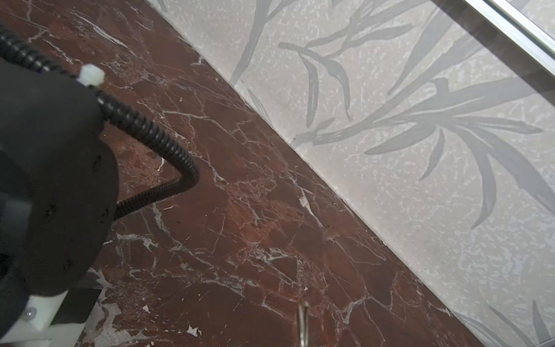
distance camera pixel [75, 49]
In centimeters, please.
About 52.1 centimeters from the camera.
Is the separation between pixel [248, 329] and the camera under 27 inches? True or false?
true
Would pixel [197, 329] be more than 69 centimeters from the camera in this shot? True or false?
false
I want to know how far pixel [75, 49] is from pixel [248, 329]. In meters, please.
My estimate is 0.479 meters.
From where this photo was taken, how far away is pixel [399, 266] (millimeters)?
Roughly 570 millimeters from the viewpoint.
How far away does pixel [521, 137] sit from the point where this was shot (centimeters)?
47.6 centimeters.
